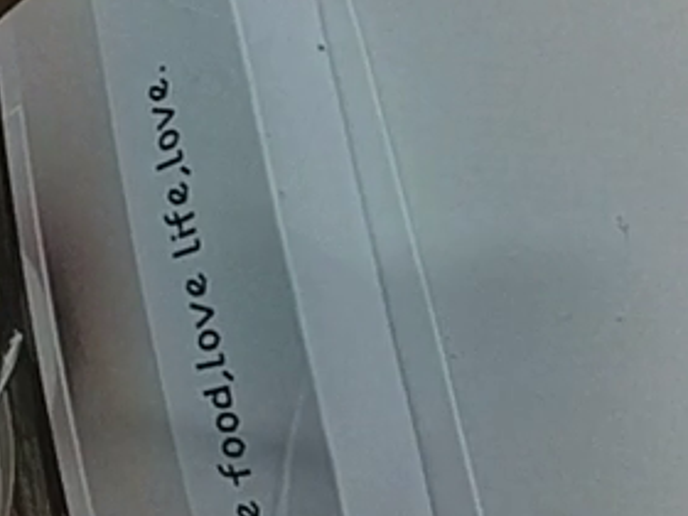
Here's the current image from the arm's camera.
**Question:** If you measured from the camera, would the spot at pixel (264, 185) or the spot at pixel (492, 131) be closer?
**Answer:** spot at pixel (264, 185)

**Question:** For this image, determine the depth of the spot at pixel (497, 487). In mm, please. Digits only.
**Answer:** 153

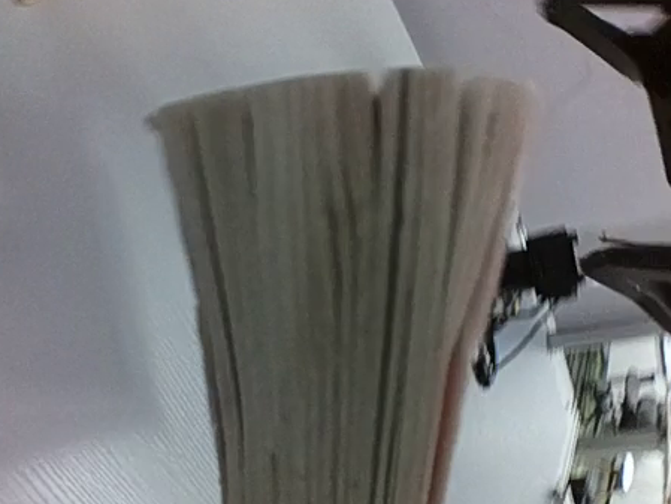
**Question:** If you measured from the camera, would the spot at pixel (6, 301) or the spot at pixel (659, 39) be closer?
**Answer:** spot at pixel (659, 39)

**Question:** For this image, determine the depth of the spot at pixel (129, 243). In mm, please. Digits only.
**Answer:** 293

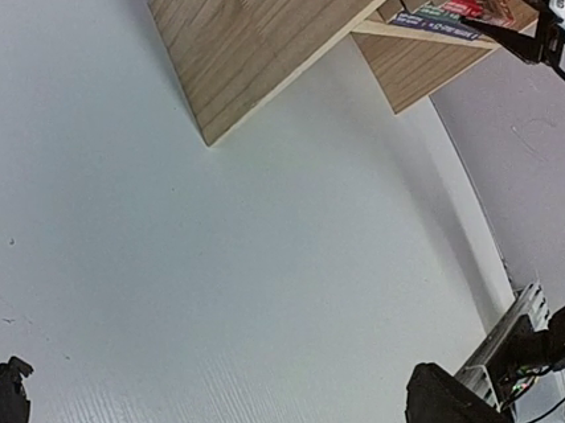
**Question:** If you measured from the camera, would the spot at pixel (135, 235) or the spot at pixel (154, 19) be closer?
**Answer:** spot at pixel (135, 235)

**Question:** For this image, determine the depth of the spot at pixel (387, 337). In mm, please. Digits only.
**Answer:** 529

